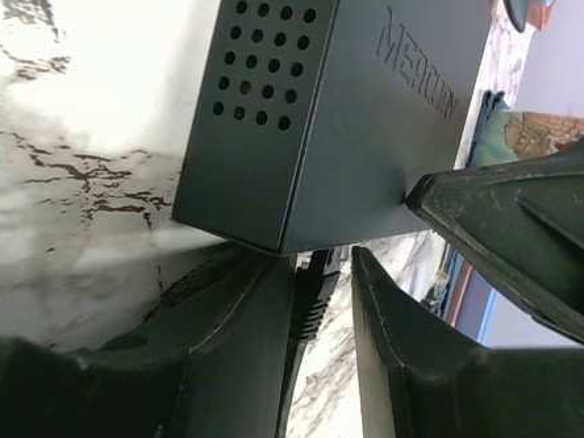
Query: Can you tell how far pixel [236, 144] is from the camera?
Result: 98 millimeters
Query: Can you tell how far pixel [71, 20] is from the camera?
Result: 74 millimeters
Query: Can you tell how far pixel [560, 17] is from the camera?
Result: 665 millimeters
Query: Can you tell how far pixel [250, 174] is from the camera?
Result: 98 millimeters
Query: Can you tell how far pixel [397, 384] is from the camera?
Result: 56 millimeters
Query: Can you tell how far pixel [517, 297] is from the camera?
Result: 186 millimeters
